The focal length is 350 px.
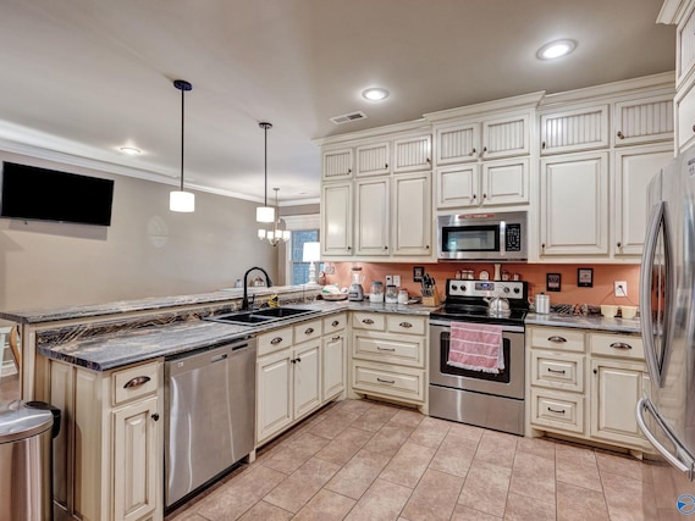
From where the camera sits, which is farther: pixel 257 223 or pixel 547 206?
pixel 257 223

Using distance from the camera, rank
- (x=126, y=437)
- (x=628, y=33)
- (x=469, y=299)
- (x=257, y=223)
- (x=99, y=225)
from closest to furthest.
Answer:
(x=126, y=437) → (x=628, y=33) → (x=469, y=299) → (x=99, y=225) → (x=257, y=223)

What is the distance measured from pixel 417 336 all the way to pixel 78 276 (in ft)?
14.6

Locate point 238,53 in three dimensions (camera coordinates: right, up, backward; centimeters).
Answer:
(-69, 132, -224)

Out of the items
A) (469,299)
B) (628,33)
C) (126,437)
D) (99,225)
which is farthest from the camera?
(99,225)

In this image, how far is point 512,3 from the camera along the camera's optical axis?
5.71ft

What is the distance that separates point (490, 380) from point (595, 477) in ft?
2.80

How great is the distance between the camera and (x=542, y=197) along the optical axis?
2.86 m

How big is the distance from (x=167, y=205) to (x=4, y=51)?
354cm

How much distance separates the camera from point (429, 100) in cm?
293

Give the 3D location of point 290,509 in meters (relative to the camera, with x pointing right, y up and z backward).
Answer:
(-0.31, -1.36, -1.92)

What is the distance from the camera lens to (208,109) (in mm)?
3120

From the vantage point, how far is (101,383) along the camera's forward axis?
5.21 feet

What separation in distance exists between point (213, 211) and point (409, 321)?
4837 millimetres

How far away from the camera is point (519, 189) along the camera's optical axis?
290cm

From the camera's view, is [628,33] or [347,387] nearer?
[628,33]

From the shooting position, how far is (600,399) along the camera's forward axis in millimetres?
2399

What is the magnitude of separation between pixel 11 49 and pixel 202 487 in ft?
9.74

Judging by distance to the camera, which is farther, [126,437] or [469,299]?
[469,299]

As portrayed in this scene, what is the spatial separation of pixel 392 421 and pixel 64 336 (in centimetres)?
238

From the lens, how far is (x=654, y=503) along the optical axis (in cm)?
142

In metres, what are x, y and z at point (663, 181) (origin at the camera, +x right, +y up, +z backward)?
(1.26, 0.32, -1.34)

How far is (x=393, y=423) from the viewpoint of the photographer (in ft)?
9.56
